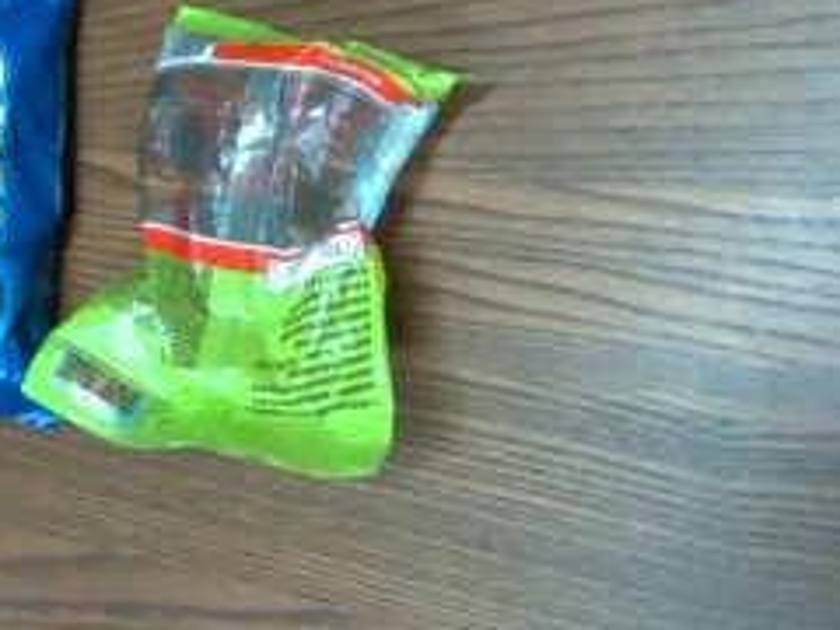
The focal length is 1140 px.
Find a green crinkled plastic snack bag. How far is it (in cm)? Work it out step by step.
Pixel: (222, 358)
Edge pixels: (200, 446), (290, 39)
Size in pixels = √((290 − 200)² + (446 − 39)²) = 417 px
Actual size ≈ 14.8 cm
Depth = focal length × actual size / size in pixels = 1140 × 14.8 / 417 = 40.5 cm
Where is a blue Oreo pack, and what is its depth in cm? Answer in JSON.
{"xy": [12, 15], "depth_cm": 48.7}
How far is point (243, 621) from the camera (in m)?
0.436
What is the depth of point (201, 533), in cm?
44.8
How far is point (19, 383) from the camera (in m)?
0.459
